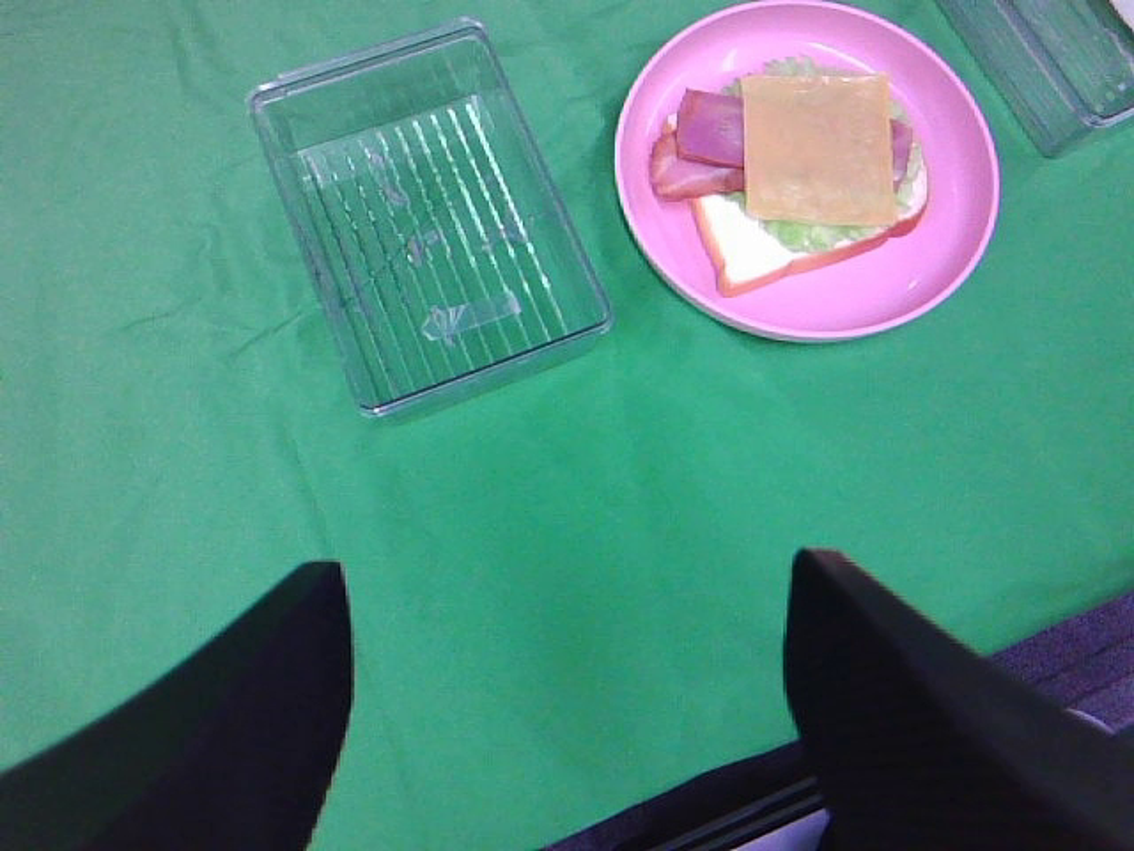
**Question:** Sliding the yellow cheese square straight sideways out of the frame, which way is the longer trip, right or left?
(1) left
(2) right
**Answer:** (1) left

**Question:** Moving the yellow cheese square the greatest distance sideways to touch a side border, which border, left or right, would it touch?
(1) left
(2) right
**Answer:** (1) left

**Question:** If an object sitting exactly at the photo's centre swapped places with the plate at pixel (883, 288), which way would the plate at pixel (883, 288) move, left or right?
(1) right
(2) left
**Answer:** (2) left

